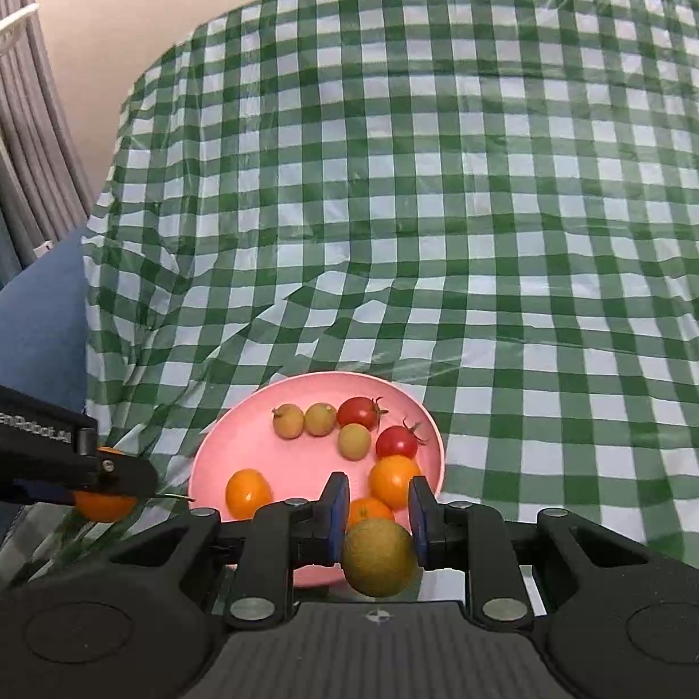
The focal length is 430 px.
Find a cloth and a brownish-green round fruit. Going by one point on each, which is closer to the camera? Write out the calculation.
Cloth: pixel (567, 221), depth: about 46.6 cm
Brownish-green round fruit: pixel (354, 441), depth: about 32.9 cm
Comparison: 32.9 < 46.6
Closer to the camera: brownish-green round fruit
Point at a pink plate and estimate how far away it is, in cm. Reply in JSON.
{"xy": [296, 467], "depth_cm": 33.6}
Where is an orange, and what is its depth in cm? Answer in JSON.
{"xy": [389, 480], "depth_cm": 28.4}
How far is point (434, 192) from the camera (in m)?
0.50
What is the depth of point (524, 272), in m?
0.47
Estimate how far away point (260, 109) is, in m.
0.50
